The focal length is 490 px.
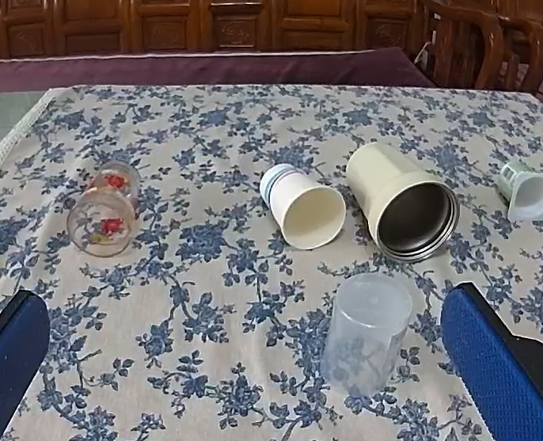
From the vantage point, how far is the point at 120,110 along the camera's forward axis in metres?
0.753

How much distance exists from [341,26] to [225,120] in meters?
0.868

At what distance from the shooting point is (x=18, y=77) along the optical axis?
1.228 m

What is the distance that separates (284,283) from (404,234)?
0.143 metres

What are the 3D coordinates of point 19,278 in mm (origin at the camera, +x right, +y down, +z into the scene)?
(-247, 64, 435)

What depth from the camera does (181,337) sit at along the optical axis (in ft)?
1.310

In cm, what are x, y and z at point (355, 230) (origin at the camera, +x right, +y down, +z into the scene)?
(9.2, 1.1, 53.0)

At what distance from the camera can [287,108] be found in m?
0.788

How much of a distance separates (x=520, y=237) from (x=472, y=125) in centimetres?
31.2

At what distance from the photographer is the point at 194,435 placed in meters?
0.323

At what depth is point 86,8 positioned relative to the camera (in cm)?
137.1

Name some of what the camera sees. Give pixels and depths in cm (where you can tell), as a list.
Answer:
- painted glass [106,212]
- clear plastic cup [365,335]
- small white cup [531,188]: 53.3 cm
- white paper cup [301,207]: 47.8 cm
- cream steel tumbler [400,203]

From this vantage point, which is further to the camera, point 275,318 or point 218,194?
point 218,194

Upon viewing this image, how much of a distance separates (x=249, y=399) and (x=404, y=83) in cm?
108.3

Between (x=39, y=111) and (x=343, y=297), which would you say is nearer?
(x=343, y=297)

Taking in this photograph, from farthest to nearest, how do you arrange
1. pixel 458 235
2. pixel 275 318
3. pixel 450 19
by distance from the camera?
pixel 450 19, pixel 458 235, pixel 275 318

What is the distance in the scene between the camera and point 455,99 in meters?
0.865

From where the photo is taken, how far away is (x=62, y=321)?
39.7 centimetres
